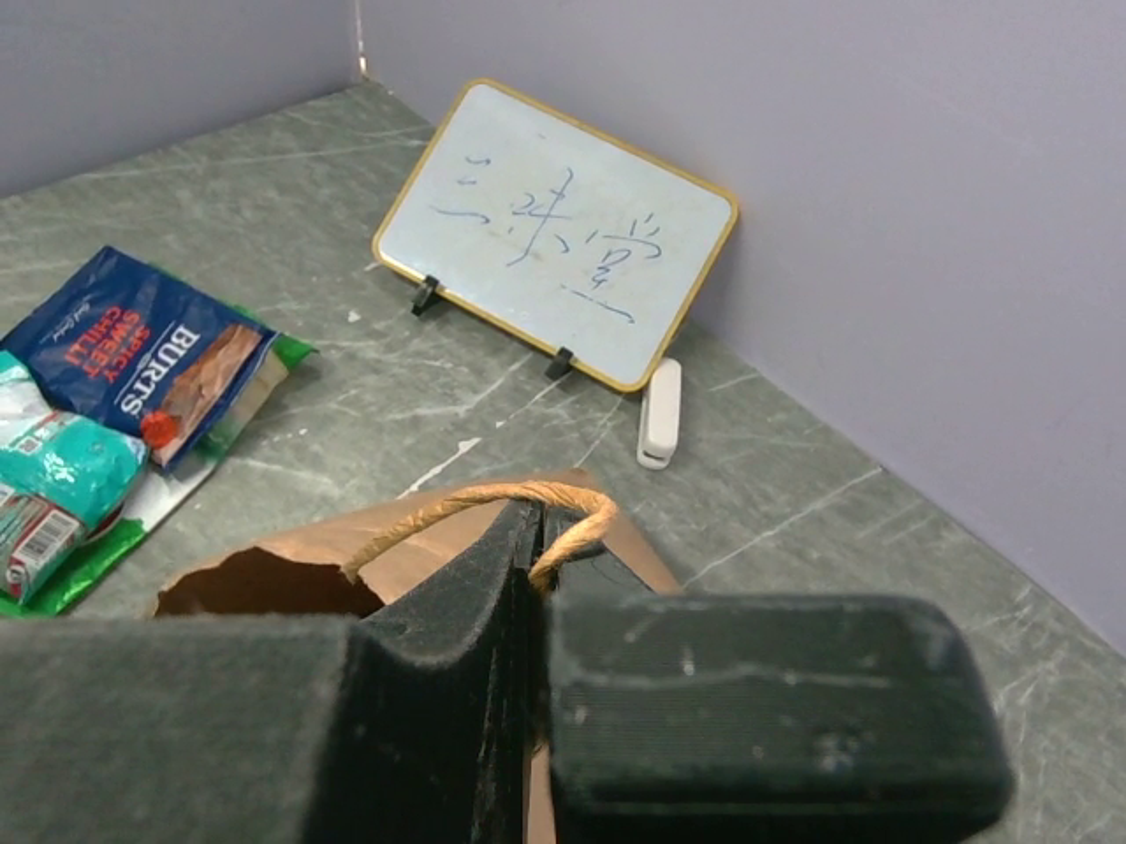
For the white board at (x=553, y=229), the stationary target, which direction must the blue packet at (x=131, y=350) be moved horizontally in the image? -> right
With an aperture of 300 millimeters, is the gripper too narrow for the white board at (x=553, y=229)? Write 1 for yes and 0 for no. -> 0
